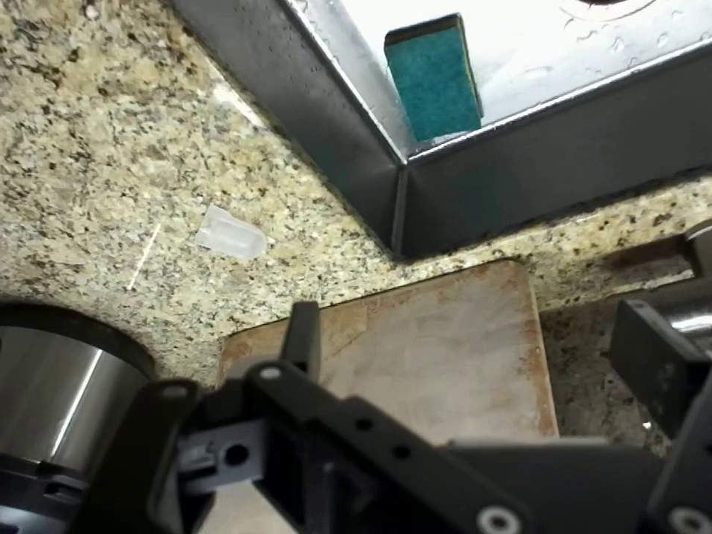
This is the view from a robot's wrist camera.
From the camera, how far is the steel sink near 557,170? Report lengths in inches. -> 19.5
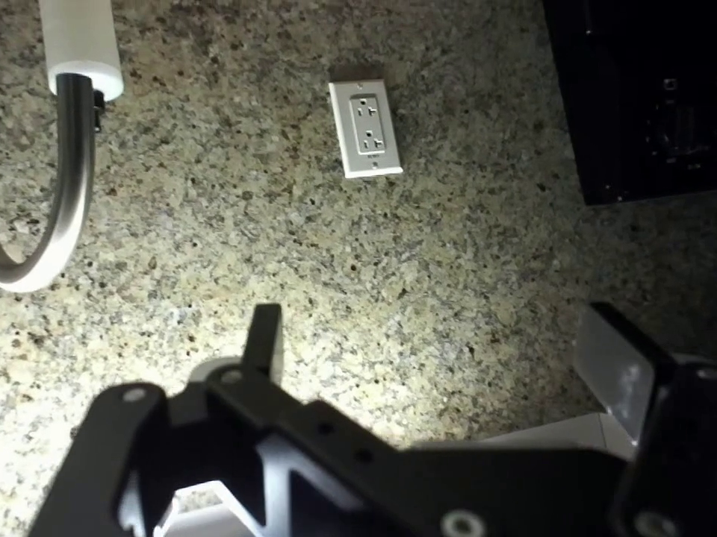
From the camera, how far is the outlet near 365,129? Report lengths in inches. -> 25.2
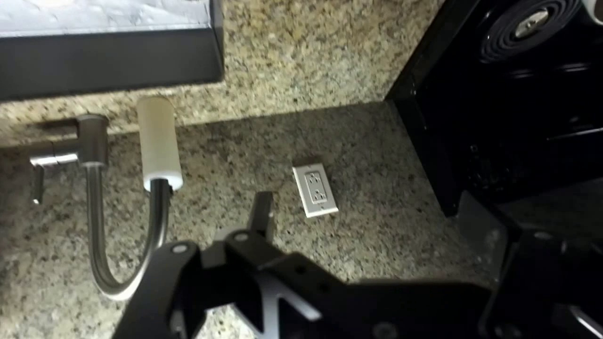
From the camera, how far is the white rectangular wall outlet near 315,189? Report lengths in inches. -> 28.8
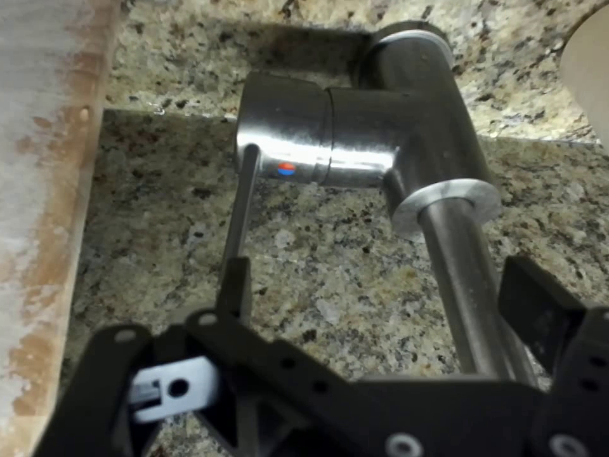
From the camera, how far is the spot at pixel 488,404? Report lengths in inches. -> 3.6
